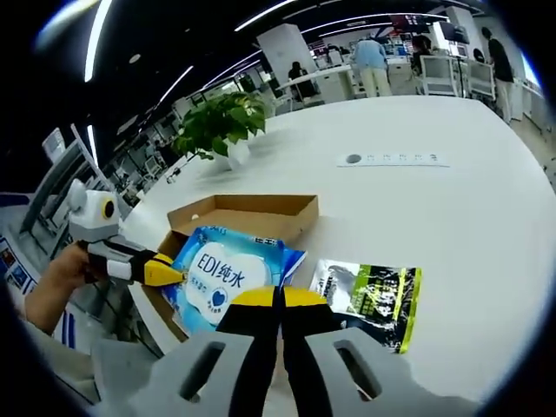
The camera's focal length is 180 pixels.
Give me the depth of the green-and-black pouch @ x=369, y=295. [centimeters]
20.1 centimeters
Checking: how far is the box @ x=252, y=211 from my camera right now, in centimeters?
41.6 centimeters
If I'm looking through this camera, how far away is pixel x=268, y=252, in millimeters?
145 millimeters
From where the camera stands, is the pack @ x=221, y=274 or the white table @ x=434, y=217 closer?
the pack
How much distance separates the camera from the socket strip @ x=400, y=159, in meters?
0.352 meters
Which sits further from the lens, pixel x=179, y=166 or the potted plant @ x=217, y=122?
pixel x=179, y=166
